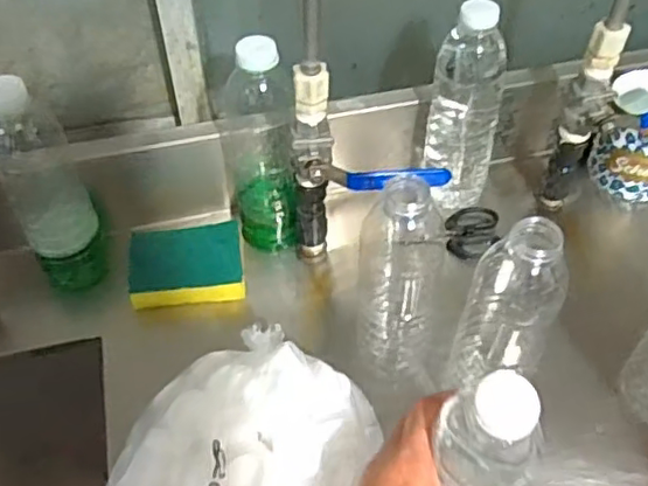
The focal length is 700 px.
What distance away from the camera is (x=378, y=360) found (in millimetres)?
584

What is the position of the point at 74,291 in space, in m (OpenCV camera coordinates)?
(-0.237, 0.046, 0.661)

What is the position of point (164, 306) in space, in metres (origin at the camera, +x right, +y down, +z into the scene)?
(-0.142, 0.056, 0.617)

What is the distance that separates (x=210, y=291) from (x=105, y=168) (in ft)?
0.627

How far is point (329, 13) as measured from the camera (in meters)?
0.682

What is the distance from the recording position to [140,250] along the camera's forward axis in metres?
0.629

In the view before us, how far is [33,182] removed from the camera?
1.812 ft

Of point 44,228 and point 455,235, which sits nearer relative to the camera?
point 44,228

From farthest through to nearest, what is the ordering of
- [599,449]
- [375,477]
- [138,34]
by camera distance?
[138,34] > [599,449] > [375,477]

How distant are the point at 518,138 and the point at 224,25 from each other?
318 millimetres

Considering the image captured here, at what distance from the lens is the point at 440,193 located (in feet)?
2.237

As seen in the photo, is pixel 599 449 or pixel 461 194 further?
pixel 461 194

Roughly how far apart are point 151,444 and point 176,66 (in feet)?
1.191

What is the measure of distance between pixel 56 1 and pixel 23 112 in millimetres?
169

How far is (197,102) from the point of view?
0.699m

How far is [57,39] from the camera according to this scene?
2.173 feet

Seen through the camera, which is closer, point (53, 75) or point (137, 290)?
point (137, 290)

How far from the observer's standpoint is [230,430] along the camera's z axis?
0.454 metres

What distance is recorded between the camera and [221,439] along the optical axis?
450 millimetres

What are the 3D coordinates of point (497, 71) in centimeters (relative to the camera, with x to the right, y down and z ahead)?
(14.5, -14.3, 58.2)

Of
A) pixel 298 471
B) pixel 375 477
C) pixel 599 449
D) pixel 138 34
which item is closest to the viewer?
pixel 375 477

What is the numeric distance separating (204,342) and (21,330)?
0.622 ft

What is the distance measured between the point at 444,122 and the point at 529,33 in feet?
0.601
